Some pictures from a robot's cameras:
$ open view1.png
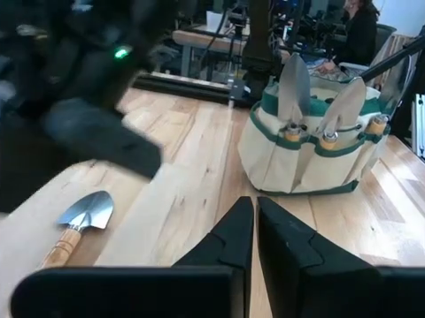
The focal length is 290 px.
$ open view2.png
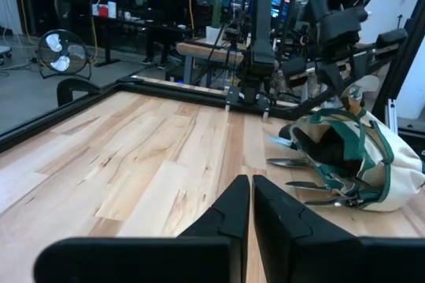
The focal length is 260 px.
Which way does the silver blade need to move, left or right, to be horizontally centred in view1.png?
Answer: right
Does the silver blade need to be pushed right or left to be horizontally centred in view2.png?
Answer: left
